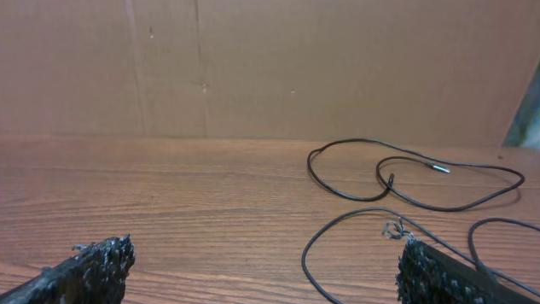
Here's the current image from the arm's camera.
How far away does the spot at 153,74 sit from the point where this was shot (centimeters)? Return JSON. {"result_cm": 58.7}
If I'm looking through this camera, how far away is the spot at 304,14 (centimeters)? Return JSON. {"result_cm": 52.2}
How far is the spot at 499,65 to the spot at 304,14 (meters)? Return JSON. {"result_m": 0.396}
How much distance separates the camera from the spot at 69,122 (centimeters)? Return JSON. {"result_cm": 64.6}
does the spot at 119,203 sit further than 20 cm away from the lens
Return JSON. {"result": true}
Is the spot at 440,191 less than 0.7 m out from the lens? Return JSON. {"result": true}
